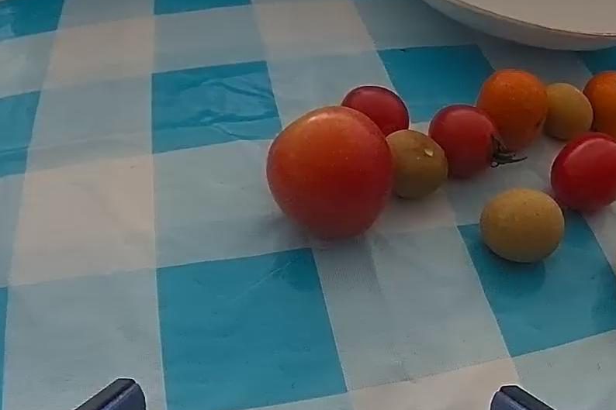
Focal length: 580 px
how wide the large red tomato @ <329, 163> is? 4.2 cm
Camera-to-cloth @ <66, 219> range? 20.7 cm
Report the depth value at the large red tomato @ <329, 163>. 18.0 cm
